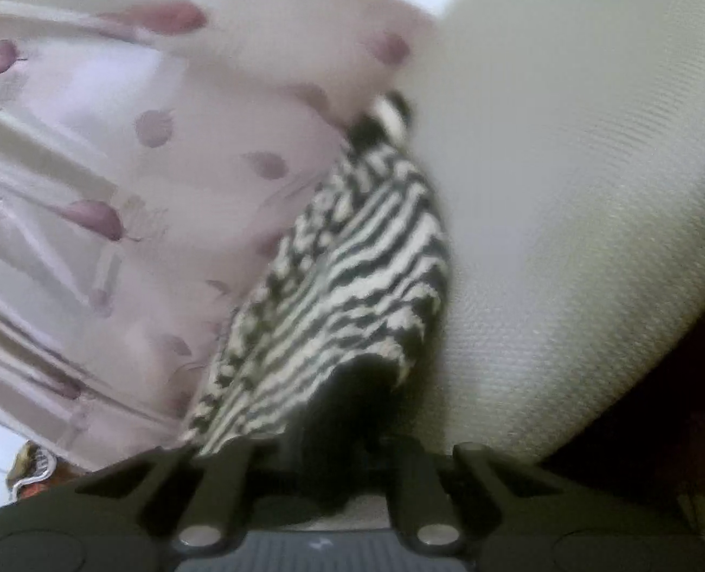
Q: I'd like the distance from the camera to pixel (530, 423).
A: 115 millimetres
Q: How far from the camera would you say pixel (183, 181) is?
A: 704 millimetres
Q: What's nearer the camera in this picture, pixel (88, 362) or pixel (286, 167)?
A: pixel (286, 167)
